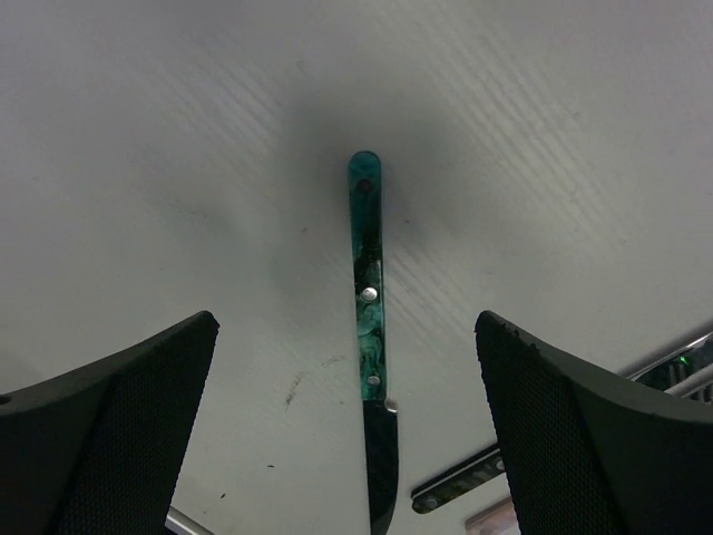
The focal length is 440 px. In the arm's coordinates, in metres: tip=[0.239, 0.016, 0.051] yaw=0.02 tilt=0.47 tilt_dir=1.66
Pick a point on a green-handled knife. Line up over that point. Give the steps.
Green-handled knife: at (368, 280)
Where the gripper would land: (347, 290)
Error right in the picture ~ 0.009 m
Error up in the picture ~ 0.007 m
Picture right, in the arm's axes = (cos(yaw), sin(yaw)) = (cos(0.02), sin(0.02)) = (1.000, 0.020)
Picture up, in the arm's axes = (-sin(yaw), cos(yaw)) = (-0.020, 1.000)
Move = error right * picture right + error up * picture up = 0.009 * (1.000, 0.020) + 0.007 * (-0.020, 1.000) = (0.009, 0.007) m
Target = tip + move = (0.239, 0.016) + (0.009, 0.007) = (0.248, 0.023) m
Distance to move = sqrt(0.009**2 + 0.007**2) = 0.011 m
Lined up before the move (within 0.02 m)? 0.011 < 0.02, so yes
